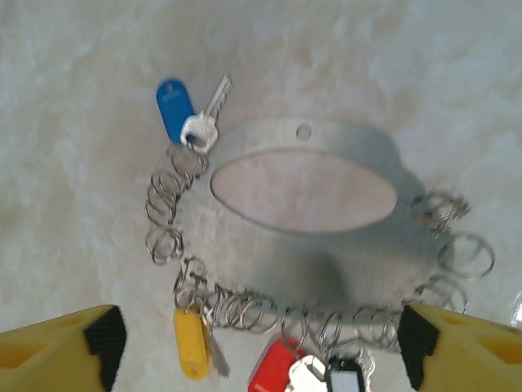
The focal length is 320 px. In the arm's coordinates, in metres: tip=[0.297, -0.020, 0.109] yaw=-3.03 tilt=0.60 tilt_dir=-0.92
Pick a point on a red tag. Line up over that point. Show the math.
Red tag: pixel (271, 377)
Going straight down, the gripper lands at: (318, 268)
Offset right in the image ~ -0.029 m
Offset up in the image ~ -0.067 m
Image right, in the arm's axes = (cos(yaw), sin(yaw)) = (cos(-3.03), sin(-3.03)) = (-0.994, -0.111)
Image up, in the arm's axes = (-sin(yaw), cos(yaw)) = (0.111, -0.994)
Move = offset right * image right + offset up * image up = -0.029 * (-0.994, -0.111) + (-0.067) * (0.111, -0.994) = (0.021, 0.070) m
Goal = tip + move = (0.297, -0.020) + (0.021, 0.070) = (0.318, 0.050) m
Distance to move = sqrt(0.021**2 + 0.070**2) = 0.073 m
Lined up already (within 0.02 m)? 0.073 >= 0.02, so no
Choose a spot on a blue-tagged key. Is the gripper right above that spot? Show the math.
Blue-tagged key: pixel (173, 98)
Going straight down, the gripper lands at: (318, 268)
Offset right in the image ~ -0.097 m
Offset up in the image ~ 0.112 m
Image right, in the arm's axes = (cos(yaw), sin(yaw)) = (cos(-3.03), sin(-3.03)) = (-0.994, -0.111)
Image up, in the arm's axes = (-sin(yaw), cos(yaw)) = (0.111, -0.994)
Move = offset right * image right + offset up * image up = -0.097 * (-0.994, -0.111) + 0.112 * (0.111, -0.994) = (0.109, -0.101) m
Goal = tip + move = (0.297, -0.020) + (0.109, -0.101) = (0.406, -0.121) m
Distance to move = sqrt(0.109**2 + (-0.101)**2) = 0.149 m
Lined up (within 0.02 m)? 0.149 >= 0.02, so no
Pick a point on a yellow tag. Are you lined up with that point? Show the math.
Yellow tag: pixel (189, 327)
Going straight down, the gripper lands at: (318, 268)
Offset right in the image ~ -0.083 m
Offset up in the image ~ -0.041 m
Image right, in the arm's axes = (cos(yaw), sin(yaw)) = (cos(-3.03), sin(-3.03)) = (-0.994, -0.111)
Image up, in the arm's axes = (-sin(yaw), cos(yaw)) = (0.111, -0.994)
Move = offset right * image right + offset up * image up = -0.083 * (-0.994, -0.111) + (-0.041) * (0.111, -0.994) = (0.078, 0.050) m
Goal = tip + move = (0.297, -0.020) + (0.078, 0.050) = (0.375, 0.030) m
Distance to move = sqrt(0.078**2 + 0.050**2) = 0.093 m
Lined up (within 0.02 m)? 0.093 >= 0.02, so no
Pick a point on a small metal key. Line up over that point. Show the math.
Small metal key: pixel (200, 128)
Going straight down, the gripper lands at: (318, 268)
Offset right in the image ~ -0.078 m
Offset up in the image ~ 0.090 m
Image right, in the arm's axes = (cos(yaw), sin(yaw)) = (cos(-3.03), sin(-3.03)) = (-0.994, -0.111)
Image up, in the arm's axes = (-sin(yaw), cos(yaw)) = (0.111, -0.994)
Move = offset right * image right + offset up * image up = -0.078 * (-0.994, -0.111) + 0.090 * (0.111, -0.994) = (0.088, -0.081) m
Goal = tip + move = (0.297, -0.020) + (0.088, -0.081) = (0.385, -0.101) m
Distance to move = sqrt(0.088**2 + (-0.081)**2) = 0.120 m
Lined up already (within 0.02 m)? 0.120 >= 0.02, so no
